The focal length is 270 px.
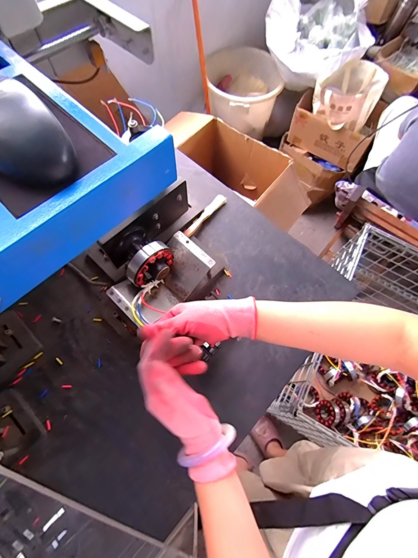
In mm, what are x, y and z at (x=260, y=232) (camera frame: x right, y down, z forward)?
(115, -104, 609)

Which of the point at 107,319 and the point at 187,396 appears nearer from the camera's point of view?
the point at 187,396

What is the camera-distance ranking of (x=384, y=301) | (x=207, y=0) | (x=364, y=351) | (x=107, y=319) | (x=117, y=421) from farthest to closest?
(x=207, y=0)
(x=384, y=301)
(x=107, y=319)
(x=117, y=421)
(x=364, y=351)

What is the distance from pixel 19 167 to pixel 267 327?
29.9 centimetres

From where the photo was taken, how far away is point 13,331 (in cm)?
49.4

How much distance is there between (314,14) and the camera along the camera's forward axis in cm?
113.3

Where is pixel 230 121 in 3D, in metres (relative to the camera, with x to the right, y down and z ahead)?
(0.107, -0.792, 1.359)

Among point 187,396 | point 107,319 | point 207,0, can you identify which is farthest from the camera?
point 207,0

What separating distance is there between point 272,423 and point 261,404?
76.9cm

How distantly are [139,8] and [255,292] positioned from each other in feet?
3.956

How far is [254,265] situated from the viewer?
0.577 meters

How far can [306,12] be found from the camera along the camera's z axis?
3.741ft

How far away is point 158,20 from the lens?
1.128m

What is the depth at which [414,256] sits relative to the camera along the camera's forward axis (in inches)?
32.74

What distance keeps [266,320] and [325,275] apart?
28.9cm

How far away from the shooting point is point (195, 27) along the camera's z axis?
1.170 m

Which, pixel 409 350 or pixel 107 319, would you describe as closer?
pixel 409 350

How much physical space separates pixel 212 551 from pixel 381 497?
0.748 feet

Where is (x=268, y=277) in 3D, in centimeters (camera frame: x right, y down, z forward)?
(12.4, -0.4, 56.7)

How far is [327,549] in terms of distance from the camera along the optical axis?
1.107 ft

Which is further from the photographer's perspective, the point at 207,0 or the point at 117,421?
the point at 207,0

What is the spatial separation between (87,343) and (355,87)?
4.784 ft

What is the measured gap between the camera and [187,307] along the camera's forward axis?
0.367 metres
